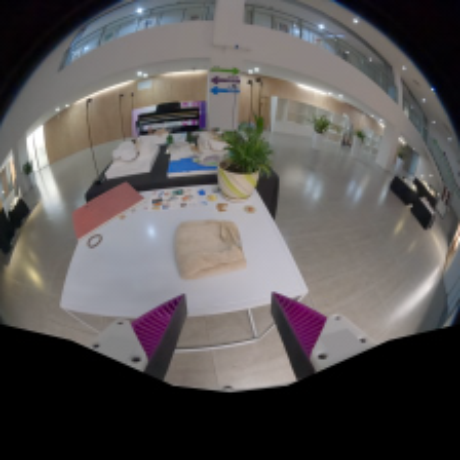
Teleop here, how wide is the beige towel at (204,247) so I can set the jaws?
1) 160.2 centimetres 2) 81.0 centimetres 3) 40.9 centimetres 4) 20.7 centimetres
4

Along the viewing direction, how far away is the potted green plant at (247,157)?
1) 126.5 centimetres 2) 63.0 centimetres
2

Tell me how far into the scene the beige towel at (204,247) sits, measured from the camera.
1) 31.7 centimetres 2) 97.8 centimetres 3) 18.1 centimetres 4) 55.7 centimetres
4

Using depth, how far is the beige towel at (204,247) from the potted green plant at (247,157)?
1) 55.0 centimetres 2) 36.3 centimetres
2

